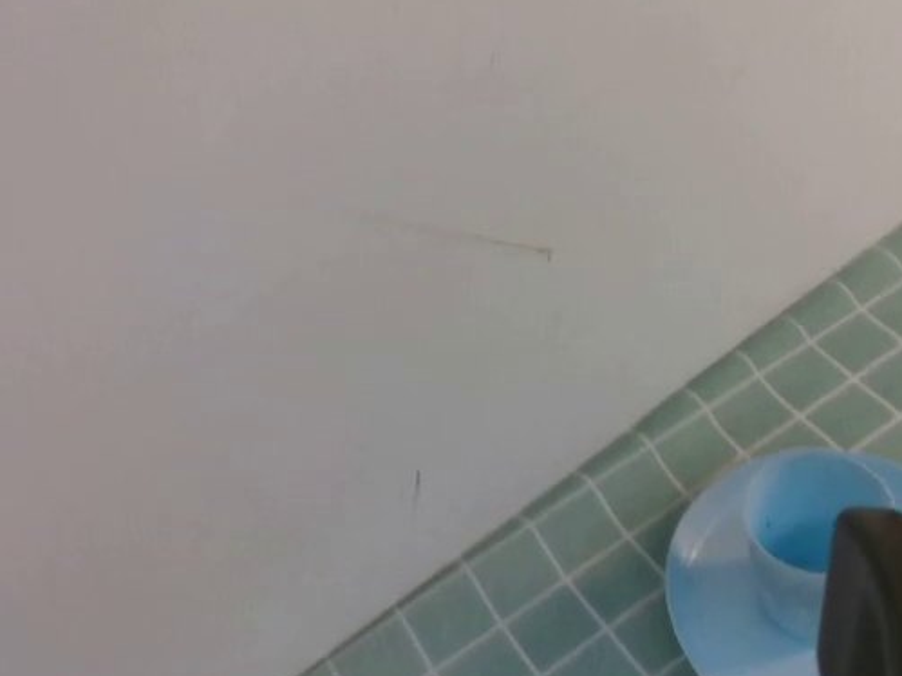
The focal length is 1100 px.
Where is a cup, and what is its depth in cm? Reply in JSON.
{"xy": [794, 517], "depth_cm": 61.4}
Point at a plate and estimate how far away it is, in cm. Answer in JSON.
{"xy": [707, 604], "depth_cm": 63.1}
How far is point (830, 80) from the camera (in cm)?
66.0
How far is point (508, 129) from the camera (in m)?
0.517
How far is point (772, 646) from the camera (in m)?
0.611
